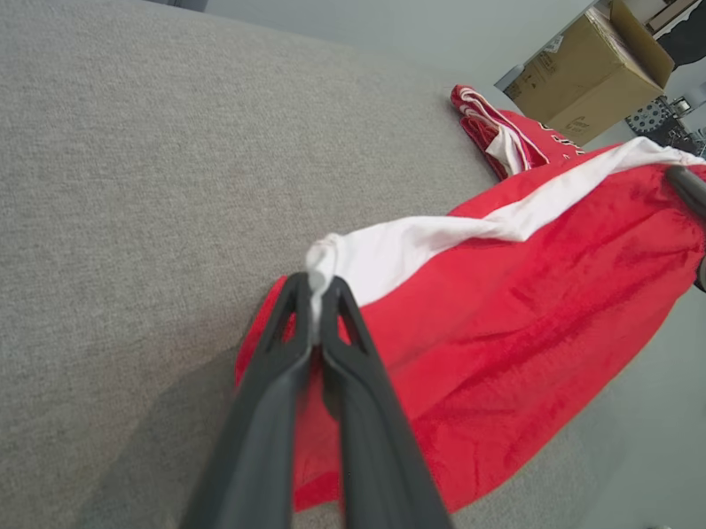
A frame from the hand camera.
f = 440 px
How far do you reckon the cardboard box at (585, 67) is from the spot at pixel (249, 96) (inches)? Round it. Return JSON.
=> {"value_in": 40}
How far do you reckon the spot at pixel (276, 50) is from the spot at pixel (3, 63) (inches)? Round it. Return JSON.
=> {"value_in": 8}
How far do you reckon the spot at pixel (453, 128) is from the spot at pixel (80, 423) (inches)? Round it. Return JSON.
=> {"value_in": 16}
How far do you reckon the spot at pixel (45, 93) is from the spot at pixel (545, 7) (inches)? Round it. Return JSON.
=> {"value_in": 39}
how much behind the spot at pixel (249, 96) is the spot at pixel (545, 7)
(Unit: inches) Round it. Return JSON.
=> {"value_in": 24}
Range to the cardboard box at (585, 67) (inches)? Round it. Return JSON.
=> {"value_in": 41}
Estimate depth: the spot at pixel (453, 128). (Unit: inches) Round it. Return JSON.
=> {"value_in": 17}
